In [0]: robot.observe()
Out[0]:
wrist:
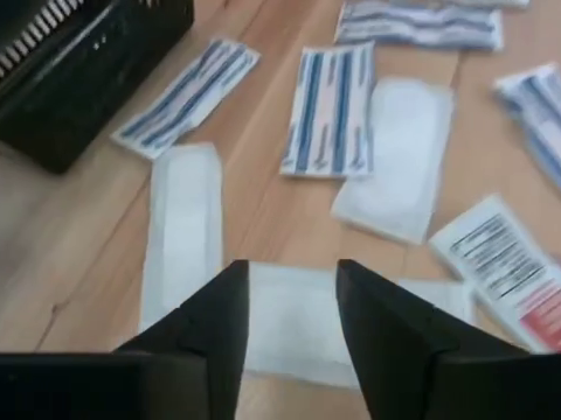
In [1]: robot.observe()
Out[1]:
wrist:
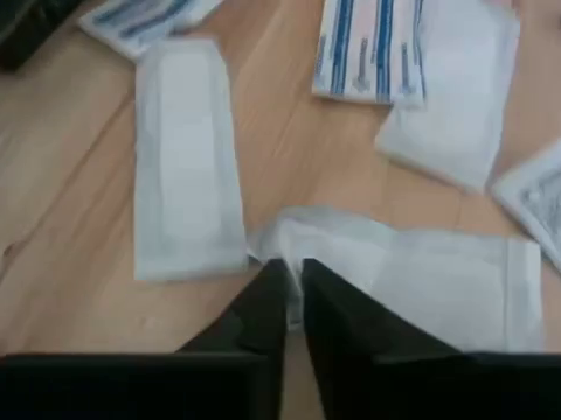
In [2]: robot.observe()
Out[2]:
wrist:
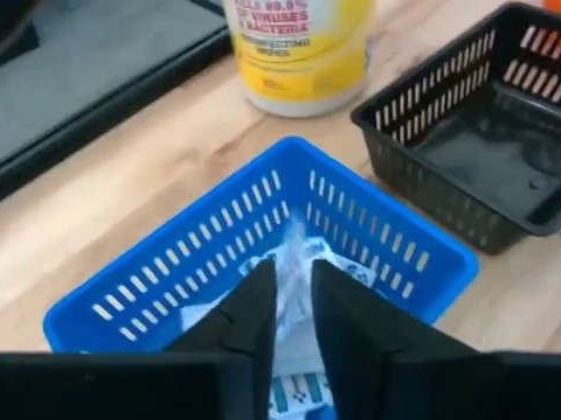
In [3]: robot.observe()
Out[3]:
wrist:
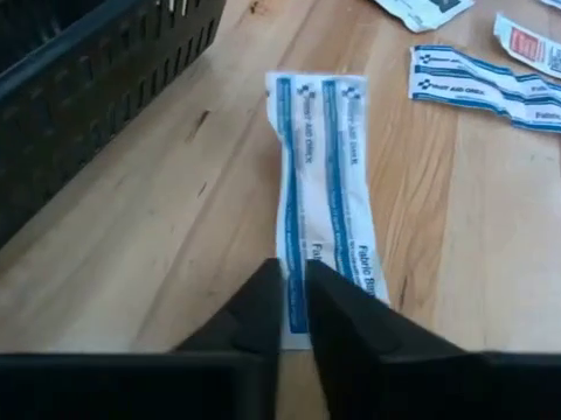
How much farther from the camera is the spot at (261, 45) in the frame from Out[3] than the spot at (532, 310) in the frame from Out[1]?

3.6 centimeters.

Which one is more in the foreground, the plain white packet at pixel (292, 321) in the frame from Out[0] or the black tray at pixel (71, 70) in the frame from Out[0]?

The plain white packet.

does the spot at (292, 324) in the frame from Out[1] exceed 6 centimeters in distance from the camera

Yes.

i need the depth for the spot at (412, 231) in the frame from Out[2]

17.3 centimeters.

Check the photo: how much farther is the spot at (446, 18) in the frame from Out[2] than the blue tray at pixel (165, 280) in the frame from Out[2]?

16.9 centimeters.

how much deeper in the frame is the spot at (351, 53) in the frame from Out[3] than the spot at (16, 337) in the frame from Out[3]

6.8 centimeters.

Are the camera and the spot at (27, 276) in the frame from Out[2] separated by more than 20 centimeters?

Yes.

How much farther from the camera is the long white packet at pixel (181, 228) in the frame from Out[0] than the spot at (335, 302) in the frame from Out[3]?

9.0 centimeters.

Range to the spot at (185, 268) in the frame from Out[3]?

9.8 centimeters.

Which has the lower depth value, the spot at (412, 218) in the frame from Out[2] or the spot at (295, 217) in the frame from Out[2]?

The spot at (412, 218) in the frame from Out[2].

